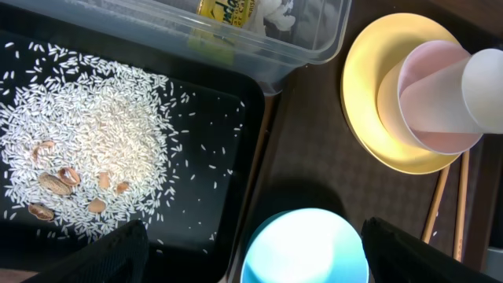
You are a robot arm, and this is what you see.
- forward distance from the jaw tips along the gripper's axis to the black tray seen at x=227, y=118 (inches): 6.8
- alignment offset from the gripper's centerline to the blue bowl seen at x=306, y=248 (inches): 2.2 to the right / 5.6 down
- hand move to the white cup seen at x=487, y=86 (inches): 8.3 to the right / 0.7 up / 6.1 forward
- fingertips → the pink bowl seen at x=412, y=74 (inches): 11.3
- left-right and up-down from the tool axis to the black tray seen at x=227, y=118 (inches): 1.0 to the left / 0.8 down
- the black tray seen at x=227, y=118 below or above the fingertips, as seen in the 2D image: above
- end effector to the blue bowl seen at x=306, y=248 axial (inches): 4.7
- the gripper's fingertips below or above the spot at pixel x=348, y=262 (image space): above
